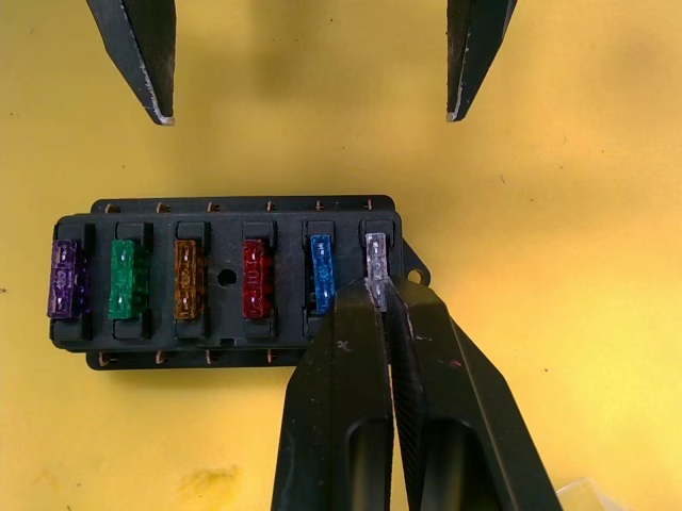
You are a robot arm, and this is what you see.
[INFO] the spot at pixel (347, 73) vs the spot at pixel (283, 276) depth delta: 3 centimeters
[INFO] camera depth of the spot at pixel (119, 495): 13 centimeters
[INFO] closer one (the spot at pixel (107, 281), the spot at pixel (398, 23)): the spot at pixel (107, 281)
[INFO] depth of the spot at pixel (422, 209): 14 centimeters
[INFO] distance from the spot at pixel (569, 342) to the spot at pixel (119, 495): 15 centimeters
[INFO] distance from camera to the spot at pixel (569, 342): 14 centimeters
[INFO] d(the spot at pixel (398, 23), the spot at pixel (283, 276)): 10 centimeters
